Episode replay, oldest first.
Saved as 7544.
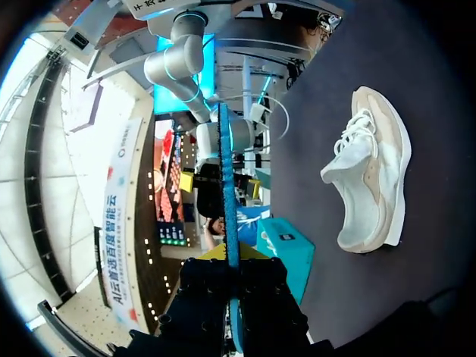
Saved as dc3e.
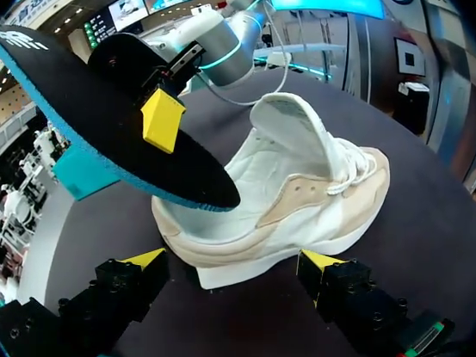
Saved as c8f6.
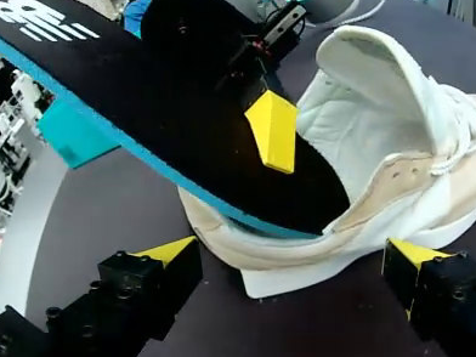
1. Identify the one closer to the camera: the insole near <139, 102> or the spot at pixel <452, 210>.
The insole near <139, 102> is the nearer one.
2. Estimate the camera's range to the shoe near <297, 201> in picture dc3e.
About 0.12 m.
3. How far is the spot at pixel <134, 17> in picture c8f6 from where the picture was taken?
The depth is 1.08 m.
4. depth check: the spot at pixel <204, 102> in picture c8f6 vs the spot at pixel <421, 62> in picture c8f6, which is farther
The more distant is the spot at pixel <421, 62> in picture c8f6.
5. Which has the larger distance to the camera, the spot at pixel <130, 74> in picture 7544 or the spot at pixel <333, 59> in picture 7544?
I think the spot at pixel <130, 74> in picture 7544.
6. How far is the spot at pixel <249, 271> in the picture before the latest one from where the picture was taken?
0.17 m, roughly.
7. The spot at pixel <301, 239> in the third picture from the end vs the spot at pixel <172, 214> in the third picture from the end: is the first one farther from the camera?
No
